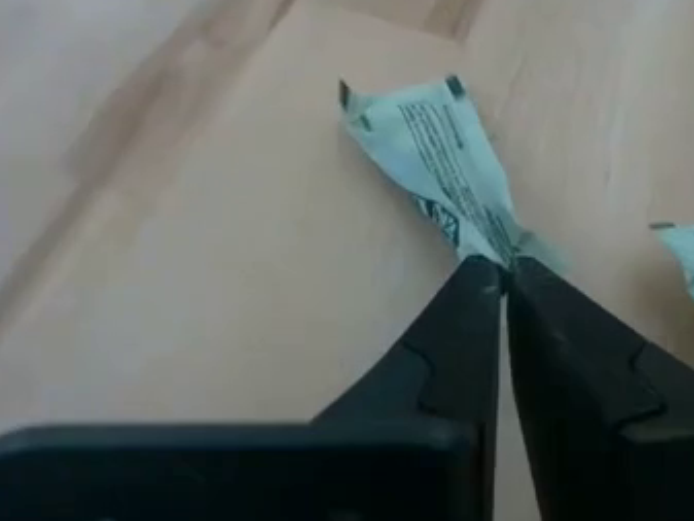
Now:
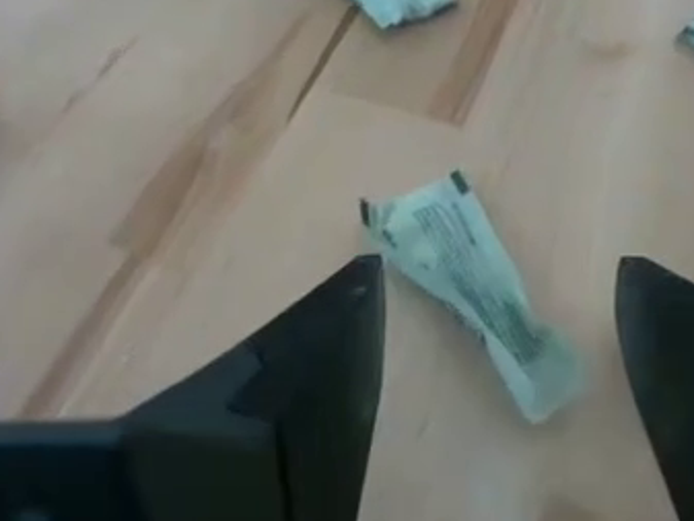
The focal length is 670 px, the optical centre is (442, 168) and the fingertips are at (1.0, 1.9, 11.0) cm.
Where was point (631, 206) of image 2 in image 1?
[653, 129]
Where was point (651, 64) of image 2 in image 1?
out of view
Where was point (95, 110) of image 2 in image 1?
[48, 27]
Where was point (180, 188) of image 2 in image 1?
[141, 107]
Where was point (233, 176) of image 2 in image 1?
[204, 92]
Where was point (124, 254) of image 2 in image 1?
[74, 183]
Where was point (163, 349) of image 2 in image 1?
[118, 284]
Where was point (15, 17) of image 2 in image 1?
out of view
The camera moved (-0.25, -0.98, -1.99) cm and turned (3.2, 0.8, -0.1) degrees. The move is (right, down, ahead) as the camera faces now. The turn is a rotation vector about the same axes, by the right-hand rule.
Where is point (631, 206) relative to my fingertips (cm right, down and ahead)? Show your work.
Match in image 1: (653, 129)
Lens distortion: small
Corrected for the turn = (653, 129) rotated by (-3.2, -0.8, 0.1) degrees = (642, 167)
Disparity in y = 167 - 206 = -39 px
Pixels from centre = 167 - 168 = -1 px
Depth = (focal length × move down - pixels from centre × move ahead) / disparity = (670 × (-0.98) - (-1) × (-1.99)) / (-39) = (-656.6 - 1.99) / (-39) = -658.59 / (-39) = 16.9 cm
Right of the camera = (x - centre x) × depth / focal length = (631 - 442) × 16.9 / 670 = 4.8 cm
Down from the camera = (y - centre y) × depth / focal length = (206 - 168) × 16.9 / 670 = 1.0 cm
Offset = (right, down, depth) - fingertips = (4.8, 1.0, 16.9) - (1.0, 1.9, 11.0) = (3.8, -0.9, 5.9) cm
Between the fingers? no
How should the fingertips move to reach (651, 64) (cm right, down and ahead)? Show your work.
Match in image 1: out of view, so can't triangulate
Depth by eye ≈ 19.6 cm
Right of the camera = (x - centre x) × depth / focal length = (651 - 442) × 19.6 / 670 = 6.1 cm
Down from the camera = (y - centre y) × depth / focal length = (64 - 168) × 19.6 / 670 = -3.0 cm
Offset = (right, down, depth) - fingertips = (6.1, -3.0, 19.6) - (1.0, 1.9, 11.0) = (5.1, -4.9, 8.6) cm
Between the fingers? no
